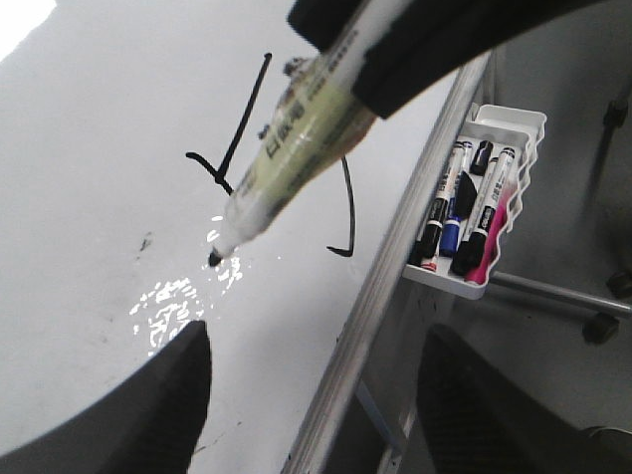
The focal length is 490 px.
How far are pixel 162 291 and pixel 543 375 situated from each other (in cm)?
100.3

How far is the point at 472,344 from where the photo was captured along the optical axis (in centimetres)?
111.6

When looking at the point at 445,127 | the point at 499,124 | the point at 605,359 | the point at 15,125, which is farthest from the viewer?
the point at 605,359

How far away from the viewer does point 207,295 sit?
0.248 meters

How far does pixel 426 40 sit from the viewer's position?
113 mm

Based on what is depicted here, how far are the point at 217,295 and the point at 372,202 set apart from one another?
11.6 cm

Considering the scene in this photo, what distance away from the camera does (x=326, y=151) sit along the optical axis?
14.0cm

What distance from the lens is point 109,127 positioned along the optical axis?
243mm

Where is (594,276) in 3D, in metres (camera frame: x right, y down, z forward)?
(0.640, 0.089, 1.142)

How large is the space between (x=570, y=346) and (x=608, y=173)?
0.507 meters

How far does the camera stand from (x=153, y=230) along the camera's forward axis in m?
0.243

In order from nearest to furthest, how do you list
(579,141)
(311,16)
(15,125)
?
1. (311,16)
2. (15,125)
3. (579,141)

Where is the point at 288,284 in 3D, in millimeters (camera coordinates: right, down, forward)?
(-15, 26, 269)

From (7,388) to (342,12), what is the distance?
19.7cm

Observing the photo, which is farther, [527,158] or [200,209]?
[527,158]

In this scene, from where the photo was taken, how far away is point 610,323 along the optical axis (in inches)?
40.96

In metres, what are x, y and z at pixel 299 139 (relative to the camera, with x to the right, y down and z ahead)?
(-0.005, -0.028, 0.139)

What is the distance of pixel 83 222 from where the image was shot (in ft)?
0.751

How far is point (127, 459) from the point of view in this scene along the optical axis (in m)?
0.067

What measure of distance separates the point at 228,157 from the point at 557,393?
0.984m

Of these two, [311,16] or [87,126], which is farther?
[87,126]

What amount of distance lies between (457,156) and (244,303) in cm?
35.8

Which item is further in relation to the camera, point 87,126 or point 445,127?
point 445,127
